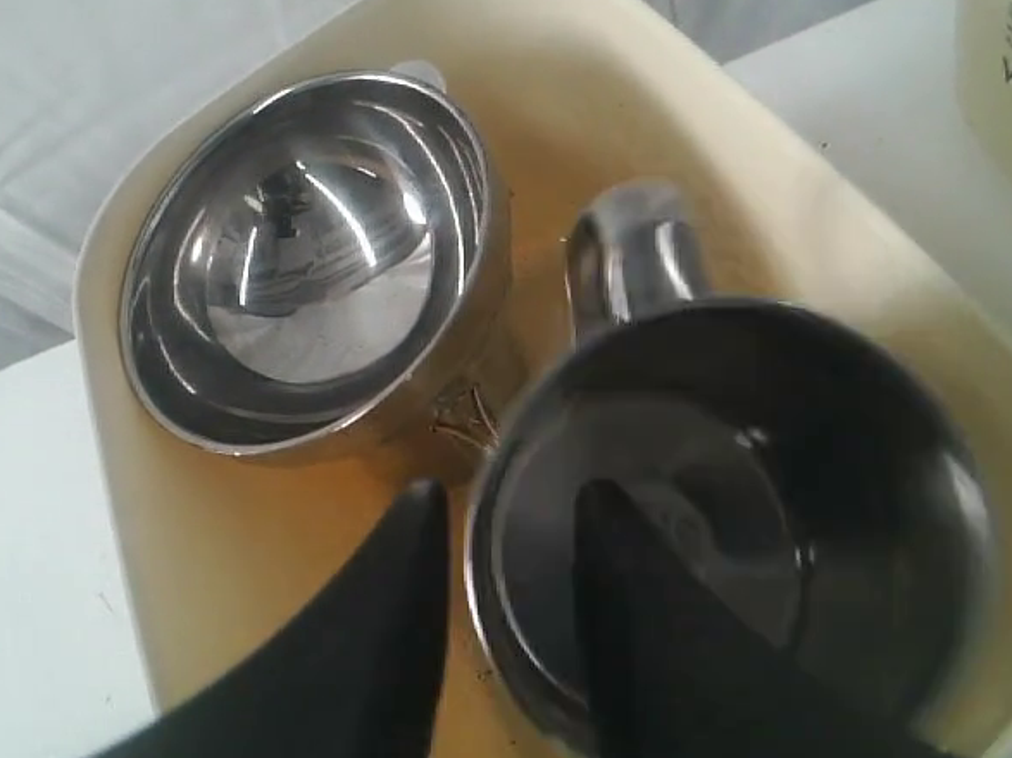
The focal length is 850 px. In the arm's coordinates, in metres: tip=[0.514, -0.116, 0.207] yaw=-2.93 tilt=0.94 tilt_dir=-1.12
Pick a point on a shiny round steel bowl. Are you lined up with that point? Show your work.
Shiny round steel bowl: at (297, 269)
Going straight down, the gripper lands at: (688, 708)
Error right in the picture: about -0.090 m
Error up in the picture: about 0.110 m
Picture right, in the arm's axes = (cos(yaw), sin(yaw)) = (cos(-2.93), sin(-2.93)) = (-0.978, -0.210)
Picture up, in the arm's axes = (-sin(yaw), cos(yaw)) = (0.210, -0.978)
Move = error right * picture right + error up * picture up = -0.090 * (-0.978, -0.210) + 0.110 * (0.210, -0.978) = (0.111, -0.089) m
New position = tip + move = (0.514, -0.116) + (0.111, -0.089) = (0.625, -0.205) m
Distance to move = sqrt(0.111^2 + (-0.089)^2) = 0.142 m
Lined up (within 0.02 m)? 0.142 >= 0.02, so no
